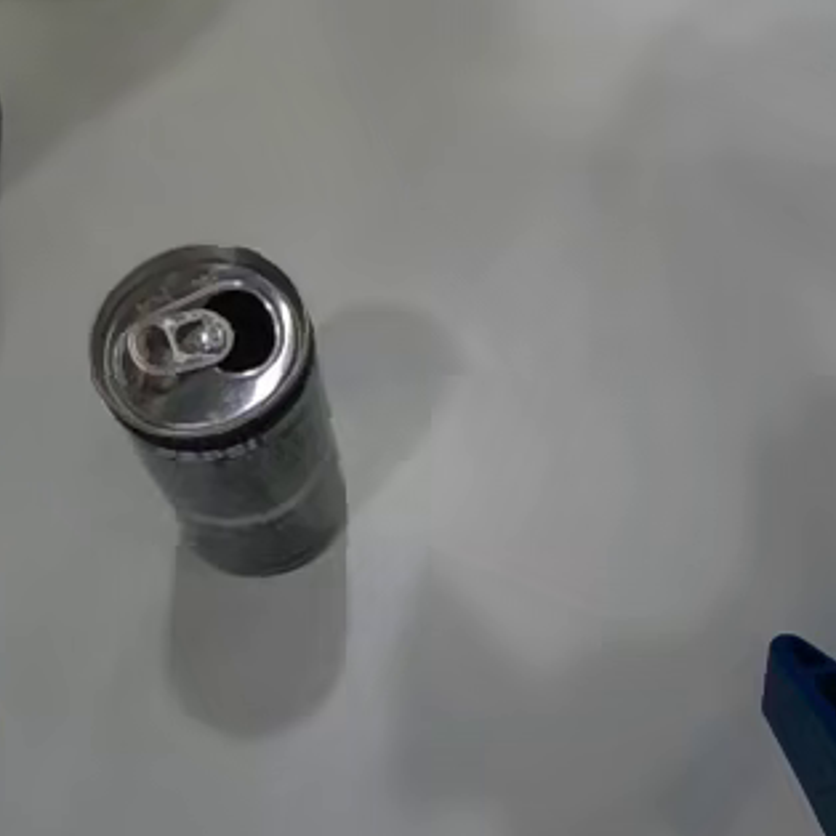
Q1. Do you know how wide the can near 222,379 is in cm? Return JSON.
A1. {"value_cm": 4.7}

